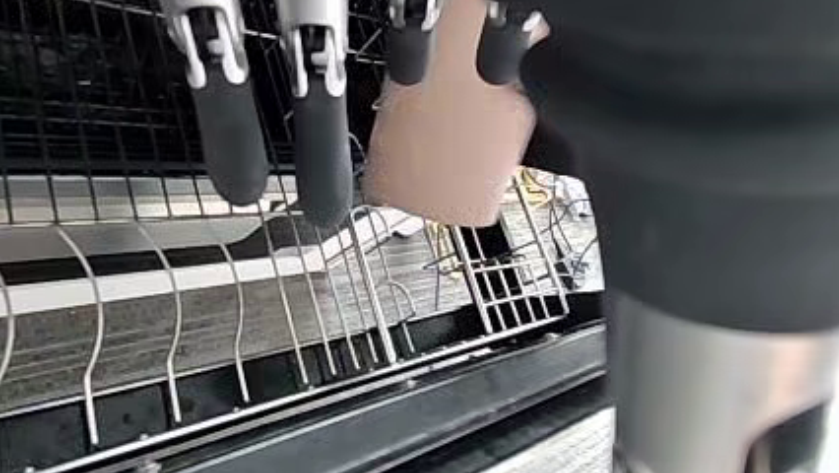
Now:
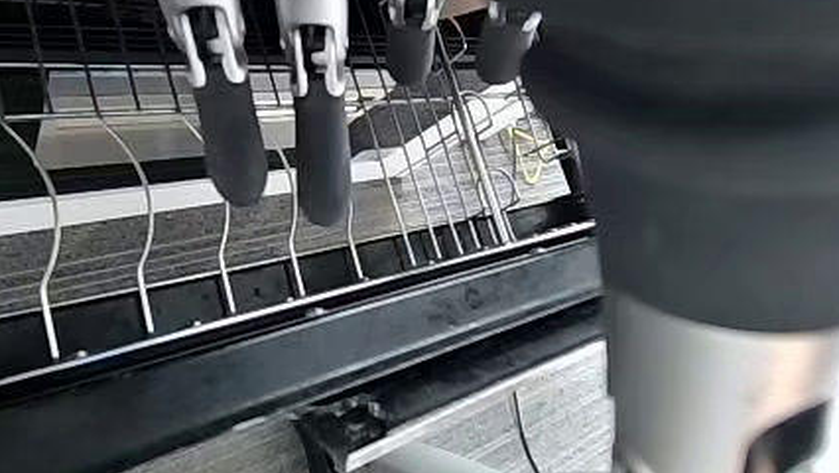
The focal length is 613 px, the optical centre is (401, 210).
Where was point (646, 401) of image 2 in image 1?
on the gripper
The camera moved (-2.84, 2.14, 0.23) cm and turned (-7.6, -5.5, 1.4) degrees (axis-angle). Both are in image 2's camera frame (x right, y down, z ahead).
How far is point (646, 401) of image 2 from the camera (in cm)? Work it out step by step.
Match in image 1: it moves with the camera, so can't triangulate
Estimated depth ≈ 7.9 cm
